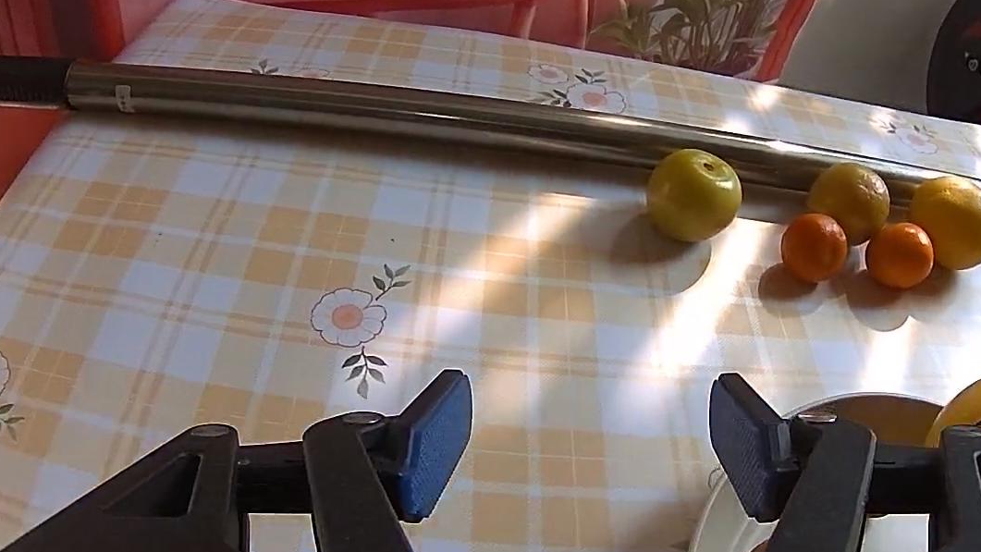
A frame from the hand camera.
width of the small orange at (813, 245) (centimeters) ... 3
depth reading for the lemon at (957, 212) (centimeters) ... 35
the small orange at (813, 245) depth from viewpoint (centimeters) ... 33
